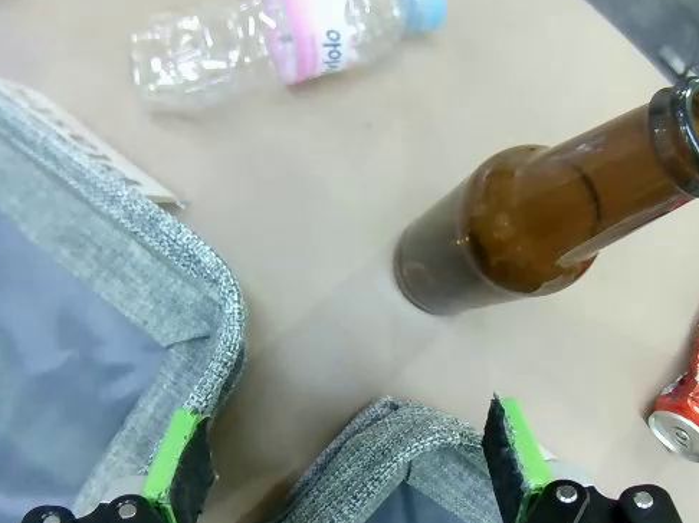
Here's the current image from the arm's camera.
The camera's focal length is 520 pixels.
[request] Which object lies further away from the lens, the point at (98,466) or the point at (143,167)? Tell me briefly.
[reply] I'd go with the point at (143,167).
[request] From the camera, how far is the point at (249,213)? Tell me briefly.
[reply] Somewhere near 267 mm.
[request] Has the point at (632,137) got more than 240 mm of space between it and the camera?
[reply] No
[request] Depth reading at the point at (219,273)? Tell me briefly.
[reply] Maybe 167 mm.
[request] What is the distance between the camera and the point at (394,296)? Tell me briefly.
[reply] Around 273 mm.
